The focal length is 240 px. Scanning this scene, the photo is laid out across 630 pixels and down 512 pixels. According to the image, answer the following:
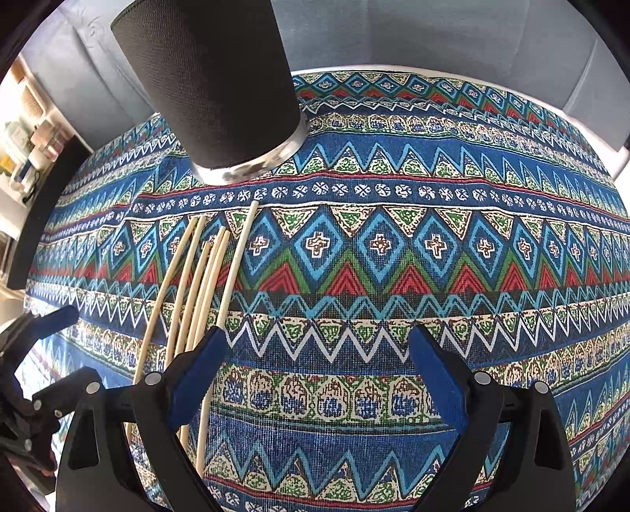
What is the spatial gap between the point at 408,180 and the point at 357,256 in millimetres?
71

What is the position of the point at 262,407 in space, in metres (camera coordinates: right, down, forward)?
(-0.028, 0.077, 0.111)

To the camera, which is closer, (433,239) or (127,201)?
(433,239)

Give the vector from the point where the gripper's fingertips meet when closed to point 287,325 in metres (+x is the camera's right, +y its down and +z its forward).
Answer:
(-0.016, -0.002, 0.000)

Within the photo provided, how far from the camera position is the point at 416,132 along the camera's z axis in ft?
0.582

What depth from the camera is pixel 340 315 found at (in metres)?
0.128

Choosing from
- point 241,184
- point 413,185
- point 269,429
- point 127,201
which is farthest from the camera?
point 127,201

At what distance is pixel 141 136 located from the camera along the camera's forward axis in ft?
0.864

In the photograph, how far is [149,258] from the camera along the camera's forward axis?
165 millimetres

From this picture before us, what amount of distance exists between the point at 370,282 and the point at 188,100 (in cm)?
16.1

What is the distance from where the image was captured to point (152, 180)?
0.194m

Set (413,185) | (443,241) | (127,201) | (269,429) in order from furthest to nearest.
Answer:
1. (127,201)
2. (413,185)
3. (443,241)
4. (269,429)

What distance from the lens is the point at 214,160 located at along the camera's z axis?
0.167 meters

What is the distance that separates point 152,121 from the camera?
27.3cm

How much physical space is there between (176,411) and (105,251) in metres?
0.219

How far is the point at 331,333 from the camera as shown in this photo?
0.123 m

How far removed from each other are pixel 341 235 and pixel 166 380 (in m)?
0.120

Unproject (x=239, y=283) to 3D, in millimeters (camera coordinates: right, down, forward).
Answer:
(-46, 13, 144)

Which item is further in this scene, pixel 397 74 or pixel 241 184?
pixel 397 74

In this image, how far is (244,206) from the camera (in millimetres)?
168

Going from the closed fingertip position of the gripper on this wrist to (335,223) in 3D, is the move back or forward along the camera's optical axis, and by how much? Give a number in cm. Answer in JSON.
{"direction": "forward", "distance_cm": 2.0}

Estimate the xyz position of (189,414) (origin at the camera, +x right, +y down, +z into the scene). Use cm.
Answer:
(-4.4, 5.4, 6.6)

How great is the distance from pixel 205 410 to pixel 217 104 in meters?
0.188

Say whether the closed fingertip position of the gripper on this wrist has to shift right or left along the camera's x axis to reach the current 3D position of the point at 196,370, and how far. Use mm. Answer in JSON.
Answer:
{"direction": "left", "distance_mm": 46}

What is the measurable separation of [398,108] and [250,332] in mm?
231

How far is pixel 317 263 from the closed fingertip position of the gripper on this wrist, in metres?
0.038
